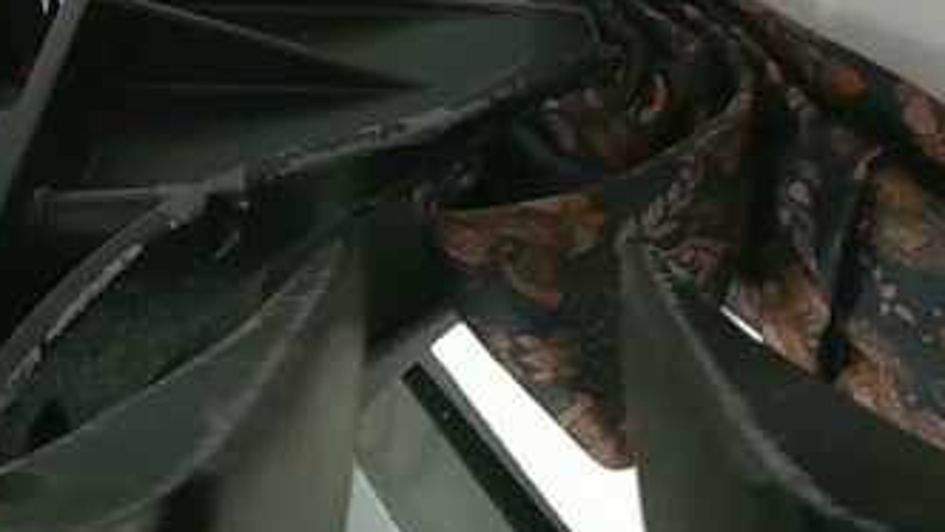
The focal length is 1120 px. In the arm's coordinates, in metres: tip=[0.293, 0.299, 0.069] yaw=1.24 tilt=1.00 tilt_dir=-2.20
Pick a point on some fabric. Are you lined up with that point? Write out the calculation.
Fabric: at (895, 251)
Spot straight below the gripper: (671, 186)
Offset right in the picture ≈ 0.026 m
Offset up in the picture ≈ -0.004 m
Picture right, in the arm's axes = (cos(yaw), sin(yaw)) = (cos(1.24), sin(1.24)) = (0.325, 0.946)
Picture up, in the arm's axes = (-sin(yaw), cos(yaw)) = (-0.946, 0.325)
Move = offset right * picture right + offset up * picture up = 0.026 * (0.325, 0.946) + (-0.004) * (-0.946, 0.325) = (0.012, 0.023) m
New position = tip + move = (0.293, 0.299) + (0.012, 0.023) = (0.305, 0.322) m
Length of the move = sqrt(0.012^2 + 0.023^2) = 0.026 m
Lined up (within 0.02 m)? 0.026 >= 0.02, so no
